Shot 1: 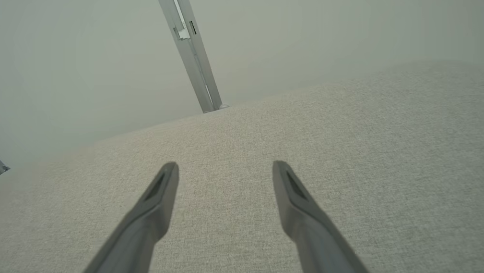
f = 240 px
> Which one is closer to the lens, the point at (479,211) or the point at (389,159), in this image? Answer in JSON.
{"estimate": "point at (479,211)"}
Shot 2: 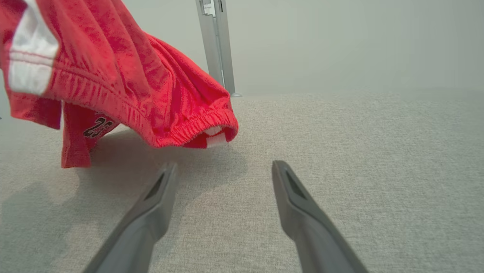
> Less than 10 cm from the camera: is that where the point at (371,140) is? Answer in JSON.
{"estimate": false}
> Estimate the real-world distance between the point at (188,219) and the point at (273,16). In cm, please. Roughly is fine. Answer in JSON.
{"estimate_cm": 58}
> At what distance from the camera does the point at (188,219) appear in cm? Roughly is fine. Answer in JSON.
{"estimate_cm": 20}
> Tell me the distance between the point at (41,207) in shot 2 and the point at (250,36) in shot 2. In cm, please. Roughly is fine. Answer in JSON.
{"estimate_cm": 60}
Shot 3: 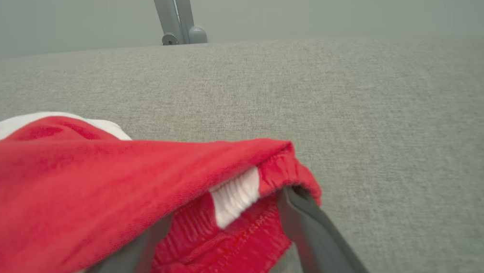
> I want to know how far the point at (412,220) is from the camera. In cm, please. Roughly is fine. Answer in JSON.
{"estimate_cm": 12}
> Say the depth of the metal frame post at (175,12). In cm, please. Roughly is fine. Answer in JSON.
{"estimate_cm": 50}
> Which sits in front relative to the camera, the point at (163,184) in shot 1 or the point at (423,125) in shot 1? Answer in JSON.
{"estimate": "point at (163,184) in shot 1"}
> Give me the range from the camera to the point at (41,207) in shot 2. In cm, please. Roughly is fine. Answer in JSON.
{"estimate_cm": 22}
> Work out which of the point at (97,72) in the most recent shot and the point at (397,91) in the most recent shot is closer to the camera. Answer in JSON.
{"estimate": "point at (397,91) in the most recent shot"}
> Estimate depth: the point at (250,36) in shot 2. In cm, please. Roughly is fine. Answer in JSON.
{"estimate_cm": 66}
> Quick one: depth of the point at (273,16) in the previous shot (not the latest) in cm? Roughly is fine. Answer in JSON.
{"estimate_cm": 63}
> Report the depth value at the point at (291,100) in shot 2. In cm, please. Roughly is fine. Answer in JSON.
{"estimate_cm": 39}
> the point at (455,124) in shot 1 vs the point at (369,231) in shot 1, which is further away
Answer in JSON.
{"estimate": "point at (455,124) in shot 1"}
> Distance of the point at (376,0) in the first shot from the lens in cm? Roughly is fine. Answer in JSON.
{"estimate_cm": 64}
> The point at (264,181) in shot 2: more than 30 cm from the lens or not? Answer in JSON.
{"estimate": false}
